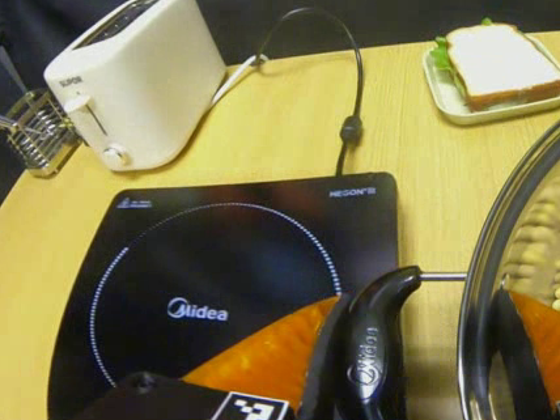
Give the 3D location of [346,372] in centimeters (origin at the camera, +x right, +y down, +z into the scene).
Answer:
(1.7, 6.2, 13.0)

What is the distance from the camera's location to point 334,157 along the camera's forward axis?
388 mm

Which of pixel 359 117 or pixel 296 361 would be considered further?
pixel 359 117

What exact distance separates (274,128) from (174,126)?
0.12 metres

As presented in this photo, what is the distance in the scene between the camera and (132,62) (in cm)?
38.3

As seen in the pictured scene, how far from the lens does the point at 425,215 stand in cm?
30.9

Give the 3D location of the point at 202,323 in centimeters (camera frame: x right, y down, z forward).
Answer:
(-5.3, 8.1, 25.5)

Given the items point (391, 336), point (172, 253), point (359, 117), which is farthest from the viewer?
point (359, 117)

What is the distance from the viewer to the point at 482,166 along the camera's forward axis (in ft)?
1.04

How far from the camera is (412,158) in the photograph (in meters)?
0.35

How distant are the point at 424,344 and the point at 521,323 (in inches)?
5.21

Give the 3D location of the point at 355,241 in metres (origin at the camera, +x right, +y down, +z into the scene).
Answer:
(0.046, 0.023, 0.260)

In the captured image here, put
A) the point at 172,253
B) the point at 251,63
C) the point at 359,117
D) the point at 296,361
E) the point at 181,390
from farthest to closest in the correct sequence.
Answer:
1. the point at 251,63
2. the point at 359,117
3. the point at 172,253
4. the point at 296,361
5. the point at 181,390

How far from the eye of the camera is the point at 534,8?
0.45 metres

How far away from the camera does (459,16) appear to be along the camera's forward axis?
490 mm

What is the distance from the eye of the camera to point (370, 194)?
282 mm

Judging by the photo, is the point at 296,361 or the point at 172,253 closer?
the point at 296,361

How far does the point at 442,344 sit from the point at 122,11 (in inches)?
20.90

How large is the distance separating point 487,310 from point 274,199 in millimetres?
200

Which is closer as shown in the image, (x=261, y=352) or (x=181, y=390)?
(x=181, y=390)

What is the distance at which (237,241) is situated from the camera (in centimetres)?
29.2

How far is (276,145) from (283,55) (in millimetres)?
254

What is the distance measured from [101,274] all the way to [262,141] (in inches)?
9.07
